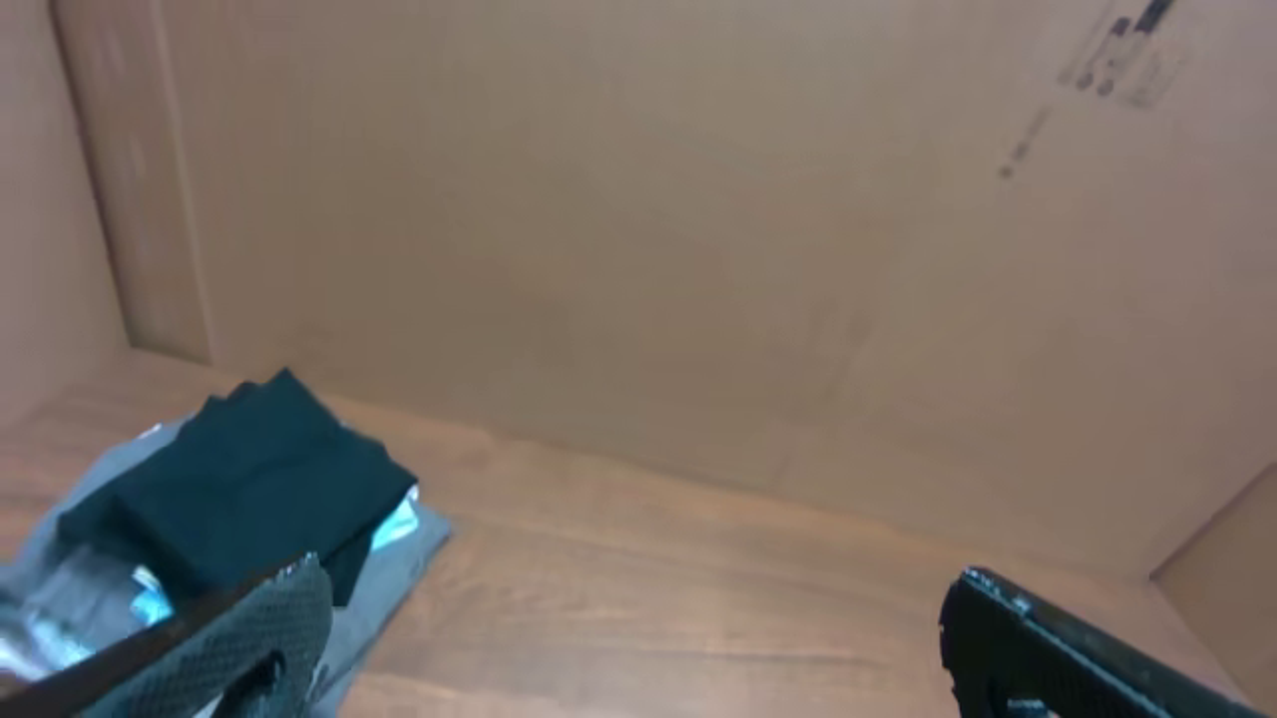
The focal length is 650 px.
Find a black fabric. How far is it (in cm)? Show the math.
Location: (268, 487)
Endpoints: (180, 601), (301, 385)
Size in the image = √((301 - 180)² + (601 - 385)²) = 248 px
Physical size ≈ 21.1 cm
Depth = focal length · physical size / size in the image = 650 · 21.1 / 248 = 55.3 cm
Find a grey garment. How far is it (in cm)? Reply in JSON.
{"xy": [68, 585], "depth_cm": 51.7}
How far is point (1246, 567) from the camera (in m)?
0.948
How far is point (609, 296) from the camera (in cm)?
78.8
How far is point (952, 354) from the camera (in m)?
0.833
